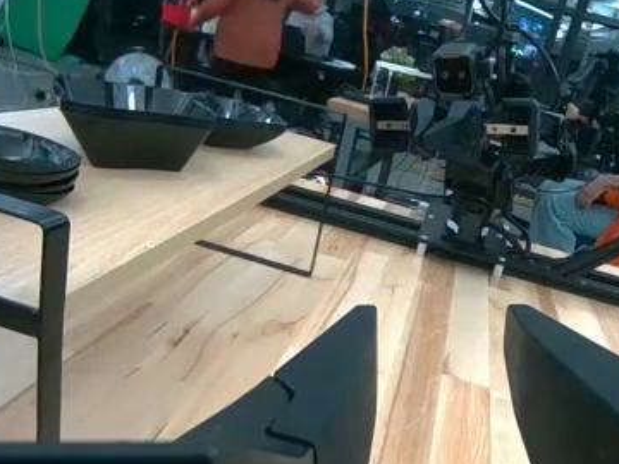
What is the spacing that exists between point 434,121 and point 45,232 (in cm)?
45.4

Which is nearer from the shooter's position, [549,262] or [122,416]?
[122,416]

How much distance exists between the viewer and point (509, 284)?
701 mm

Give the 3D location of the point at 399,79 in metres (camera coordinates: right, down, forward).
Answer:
(0.388, -0.648, 2.348)

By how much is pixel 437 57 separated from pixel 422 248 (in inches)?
10.53

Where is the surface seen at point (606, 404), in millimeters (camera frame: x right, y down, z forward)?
(36, 21, 62)

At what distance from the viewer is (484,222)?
28.57 inches

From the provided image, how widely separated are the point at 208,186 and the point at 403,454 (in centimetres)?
22.1

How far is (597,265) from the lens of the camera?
70.0cm

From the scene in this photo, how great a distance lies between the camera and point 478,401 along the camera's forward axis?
44.7 cm

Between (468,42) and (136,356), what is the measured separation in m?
0.463

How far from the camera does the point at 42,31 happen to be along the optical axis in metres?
3.759

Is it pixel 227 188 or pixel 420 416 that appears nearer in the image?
pixel 227 188

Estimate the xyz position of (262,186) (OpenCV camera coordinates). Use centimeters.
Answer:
(-3.1, -3.1, 39.1)

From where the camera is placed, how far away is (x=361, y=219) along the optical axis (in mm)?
797

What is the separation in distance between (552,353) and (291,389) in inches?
1.53

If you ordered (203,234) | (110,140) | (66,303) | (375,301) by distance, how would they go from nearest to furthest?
(66,303) < (203,234) < (110,140) < (375,301)

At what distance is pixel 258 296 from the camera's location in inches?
21.85

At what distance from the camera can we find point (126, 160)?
1.179ft

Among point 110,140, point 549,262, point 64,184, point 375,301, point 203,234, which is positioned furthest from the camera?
point 549,262

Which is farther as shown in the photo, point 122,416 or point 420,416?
point 420,416

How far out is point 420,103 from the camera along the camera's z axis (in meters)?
0.593

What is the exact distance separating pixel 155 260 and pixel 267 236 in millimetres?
431
